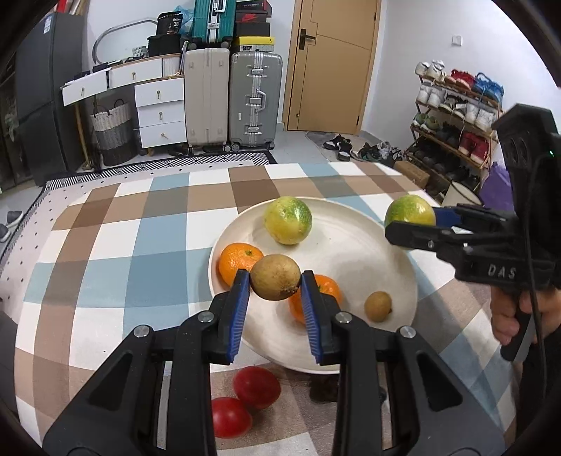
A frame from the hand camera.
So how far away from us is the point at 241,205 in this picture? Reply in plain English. The depth at the point at 241,205 is 36 centimetres.
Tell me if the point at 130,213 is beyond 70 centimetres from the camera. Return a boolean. false
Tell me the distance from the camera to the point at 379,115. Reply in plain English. The depth at the point at 379,115 is 229 centimetres.
